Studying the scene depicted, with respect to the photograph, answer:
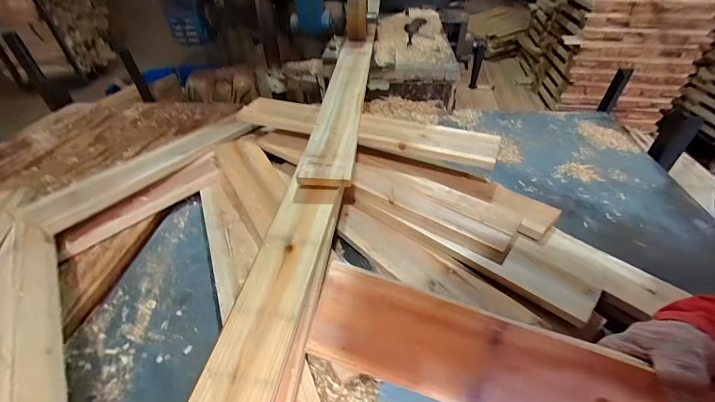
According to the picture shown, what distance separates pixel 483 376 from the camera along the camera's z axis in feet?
0.866

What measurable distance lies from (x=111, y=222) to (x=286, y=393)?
404 mm

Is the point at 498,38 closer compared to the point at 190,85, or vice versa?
the point at 190,85

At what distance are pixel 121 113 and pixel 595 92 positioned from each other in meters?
1.837

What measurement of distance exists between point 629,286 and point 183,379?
21.28 inches

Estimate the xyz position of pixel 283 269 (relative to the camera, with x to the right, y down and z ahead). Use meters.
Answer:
(-0.090, 0.083, 0.403)

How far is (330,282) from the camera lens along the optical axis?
0.900 feet

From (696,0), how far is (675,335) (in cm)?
173.2

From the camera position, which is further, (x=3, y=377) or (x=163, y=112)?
(x=163, y=112)

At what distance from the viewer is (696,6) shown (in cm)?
129.9

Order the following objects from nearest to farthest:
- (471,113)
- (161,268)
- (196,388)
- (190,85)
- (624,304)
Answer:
1. (196,388)
2. (624,304)
3. (161,268)
4. (471,113)
5. (190,85)

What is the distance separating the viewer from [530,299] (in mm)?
395

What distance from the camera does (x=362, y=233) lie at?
489 millimetres

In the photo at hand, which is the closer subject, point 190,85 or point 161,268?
point 161,268

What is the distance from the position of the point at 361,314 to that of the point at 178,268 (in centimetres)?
33.5

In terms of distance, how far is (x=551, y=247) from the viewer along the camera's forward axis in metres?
0.462

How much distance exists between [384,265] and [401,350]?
0.609 ft

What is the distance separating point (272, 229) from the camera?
0.444m

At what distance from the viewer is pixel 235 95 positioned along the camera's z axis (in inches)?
48.35

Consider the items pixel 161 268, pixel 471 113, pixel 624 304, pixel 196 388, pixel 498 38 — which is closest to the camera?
pixel 196 388

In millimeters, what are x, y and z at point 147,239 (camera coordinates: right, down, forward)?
(-333, 61, 527)

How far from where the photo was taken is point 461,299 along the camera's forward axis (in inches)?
16.00

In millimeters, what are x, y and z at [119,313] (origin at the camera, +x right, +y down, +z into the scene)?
(-306, 145, 427)
